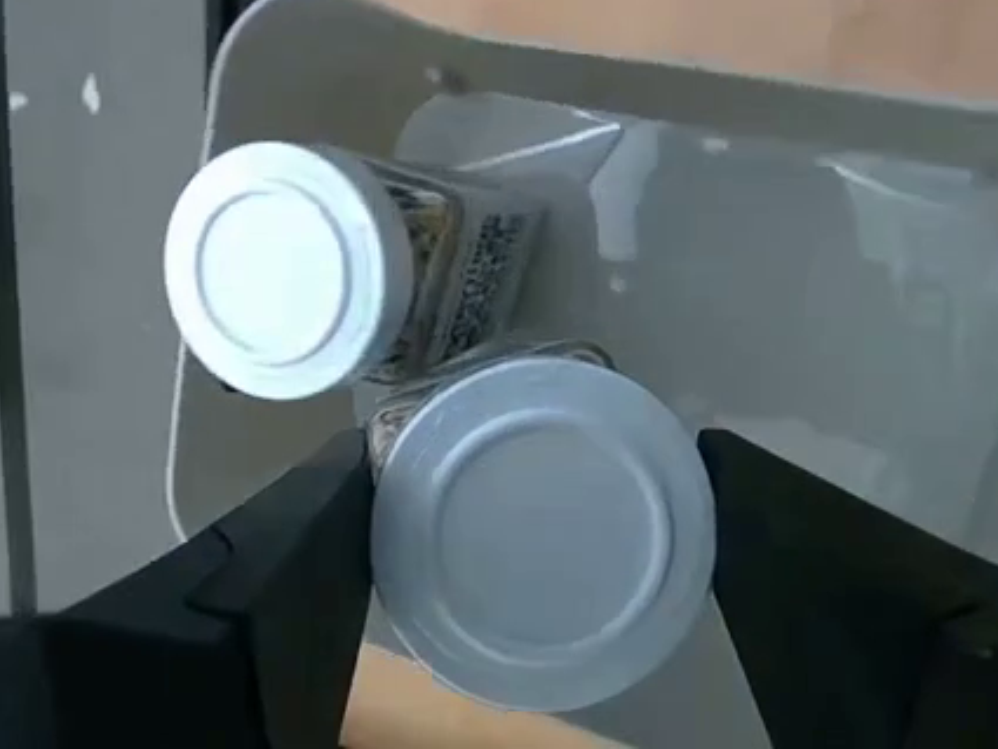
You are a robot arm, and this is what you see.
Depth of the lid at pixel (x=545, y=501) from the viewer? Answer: 89 millimetres
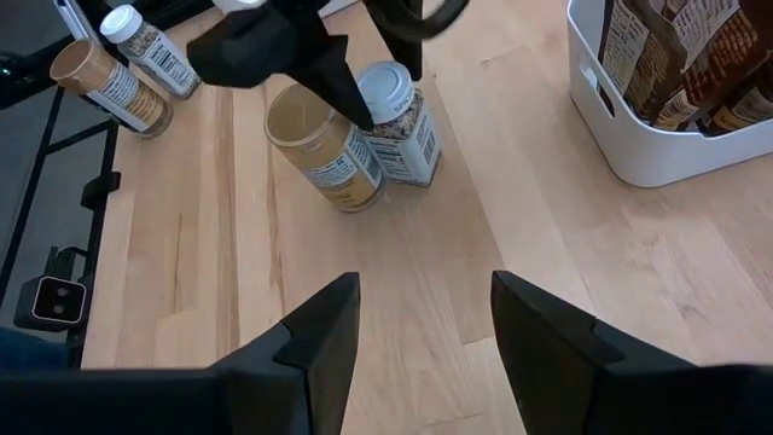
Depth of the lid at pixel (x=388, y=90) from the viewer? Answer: 260 millimetres
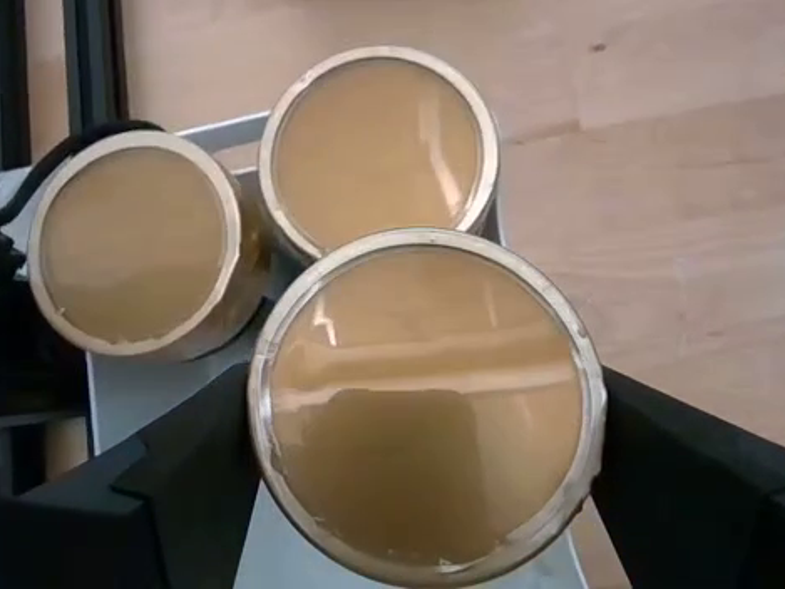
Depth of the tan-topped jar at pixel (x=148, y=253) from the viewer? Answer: 136 millimetres
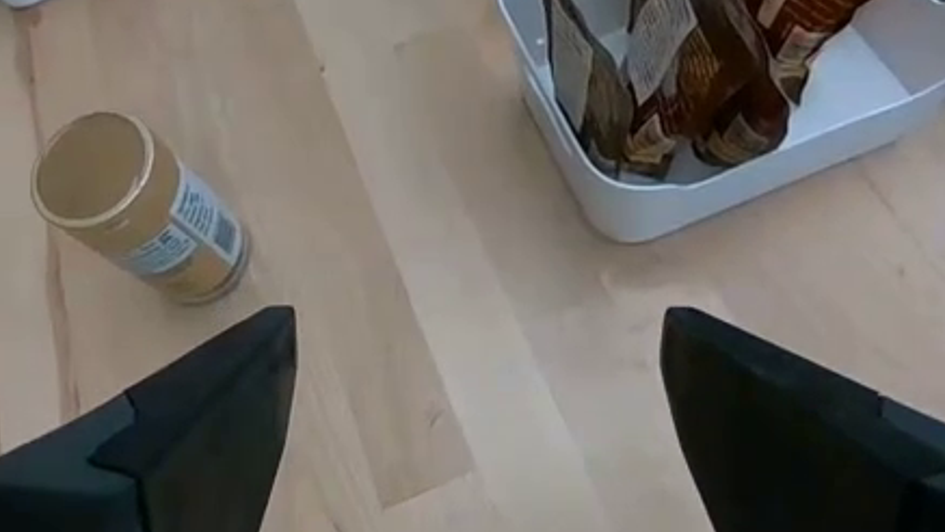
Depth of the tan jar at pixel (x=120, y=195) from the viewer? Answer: 298 millimetres
